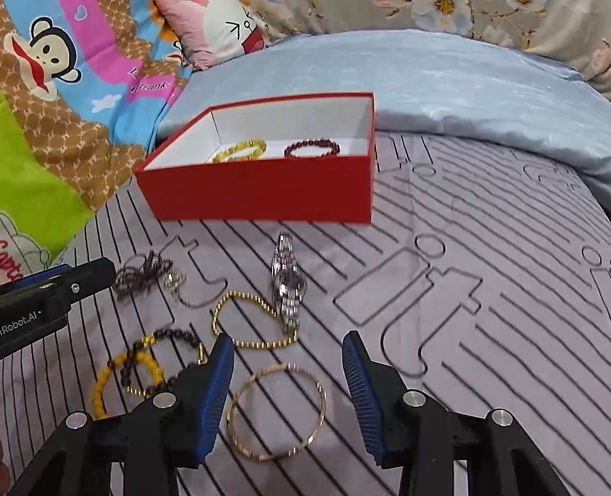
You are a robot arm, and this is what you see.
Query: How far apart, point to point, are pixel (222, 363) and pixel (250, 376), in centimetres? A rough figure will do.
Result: 9 cm.
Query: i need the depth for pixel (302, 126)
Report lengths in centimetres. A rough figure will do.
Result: 39 cm.
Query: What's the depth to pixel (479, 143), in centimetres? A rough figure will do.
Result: 35 cm.
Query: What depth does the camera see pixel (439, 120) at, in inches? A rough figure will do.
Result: 14 in.
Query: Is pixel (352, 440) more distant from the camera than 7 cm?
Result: Yes.
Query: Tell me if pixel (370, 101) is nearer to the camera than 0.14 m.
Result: No.
